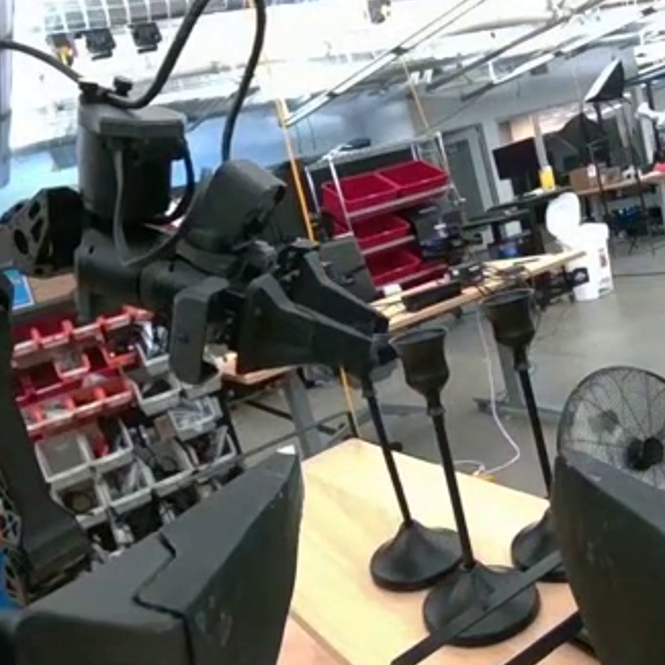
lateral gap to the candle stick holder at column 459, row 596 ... 1.9 in right
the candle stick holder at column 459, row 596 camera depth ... 15.2 in
